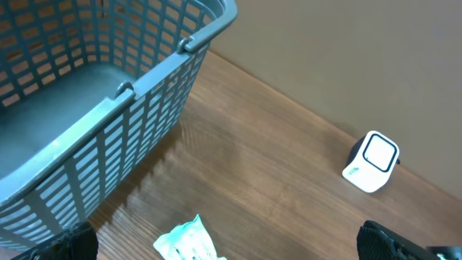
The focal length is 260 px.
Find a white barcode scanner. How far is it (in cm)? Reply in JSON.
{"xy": [372, 160], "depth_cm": 59.9}
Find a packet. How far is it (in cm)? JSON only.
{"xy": [184, 246], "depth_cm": 40.4}
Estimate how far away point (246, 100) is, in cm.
68.9
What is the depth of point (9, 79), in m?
0.407
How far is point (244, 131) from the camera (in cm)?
62.1
